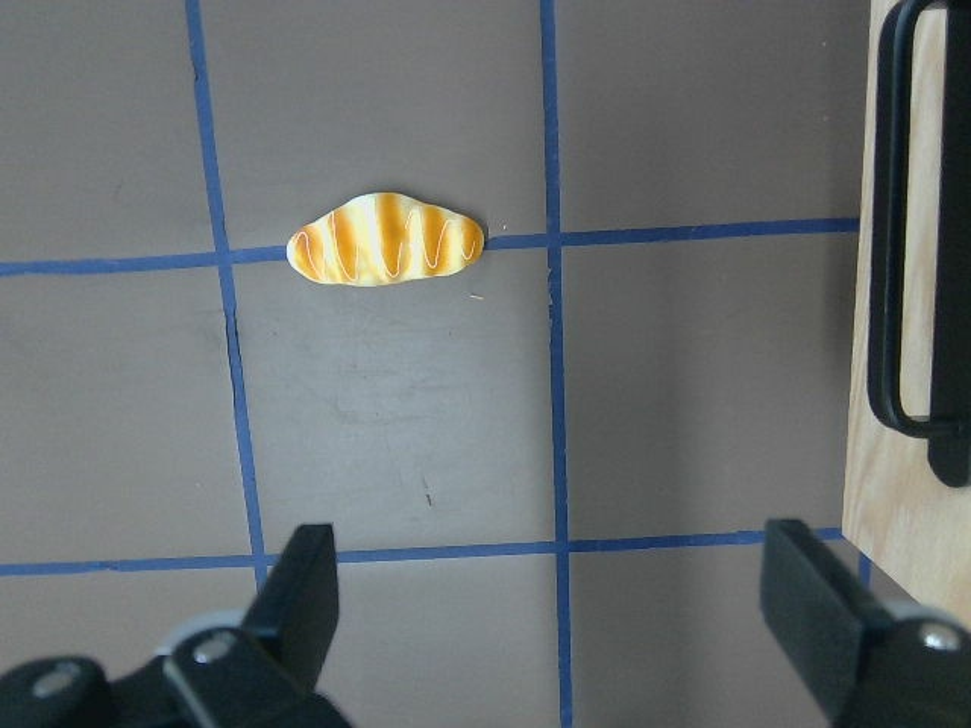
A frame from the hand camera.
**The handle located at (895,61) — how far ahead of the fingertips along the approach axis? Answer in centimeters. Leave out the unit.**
14.9

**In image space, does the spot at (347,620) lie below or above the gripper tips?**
Below.

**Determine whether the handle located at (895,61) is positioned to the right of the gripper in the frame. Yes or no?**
Yes.

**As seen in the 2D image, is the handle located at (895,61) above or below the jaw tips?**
Above.

